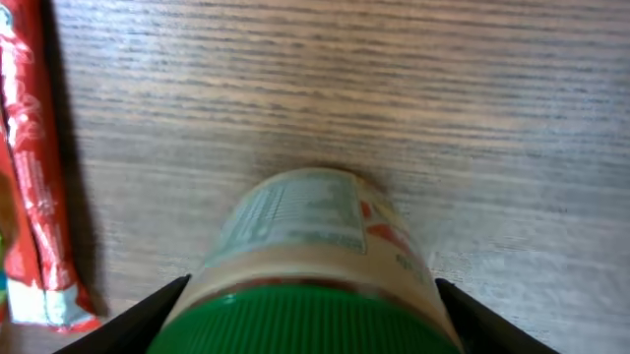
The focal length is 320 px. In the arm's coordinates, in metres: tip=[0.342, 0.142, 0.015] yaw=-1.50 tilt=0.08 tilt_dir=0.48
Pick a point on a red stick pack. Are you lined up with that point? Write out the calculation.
Red stick pack: pixel (35, 168)
Going straight down, the gripper lands at: (314, 241)
Error right in the picture: about -0.093 m
Error up in the picture: about 0.031 m
Picture right, in the arm's axes = (cos(yaw), sin(yaw)) = (cos(-1.50), sin(-1.50)) = (0.071, -0.997)
Picture up, in the arm's axes = (-sin(yaw), cos(yaw)) = (0.997, 0.071)
Move = error right * picture right + error up * picture up = -0.093 * (0.071, -0.997) + 0.031 * (0.997, 0.071) = (0.024, 0.095) m
New position = tip + move = (0.342, 0.142) + (0.024, 0.095) = (0.366, 0.237) m
Distance to move = sqrt(0.024^2 + 0.095^2) = 0.098 m
Lined up (within 0.02 m)? 0.098 >= 0.02, so no
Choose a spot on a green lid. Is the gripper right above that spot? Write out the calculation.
Green lid: pixel (305, 323)
Going straight down, the gripper lands at: (314, 241)
Error right in the picture: about 0.001 m
Error up in the picture: about 0.025 m (as if seen from straight overhead; perspective puts the point's pixel below the landing spot)
Picture right, in the arm's axes = (cos(yaw), sin(yaw)) = (cos(-1.50), sin(-1.50)) = (0.071, -0.997)
Picture up, in the arm's axes = (-sin(yaw), cos(yaw)) = (0.997, 0.071)
Move = error right * picture right + error up * picture up = 0.001 * (0.071, -0.997) + 0.025 * (0.997, 0.071) = (0.025, 0.001) m
New position = tip + move = (0.342, 0.142) + (0.025, 0.001) = (0.367, 0.143) m
Distance to move = sqrt(0.025^2 + 0.001^2) = 0.025 m
Lined up (within 0.02 m)? 0.025 >= 0.02, so no
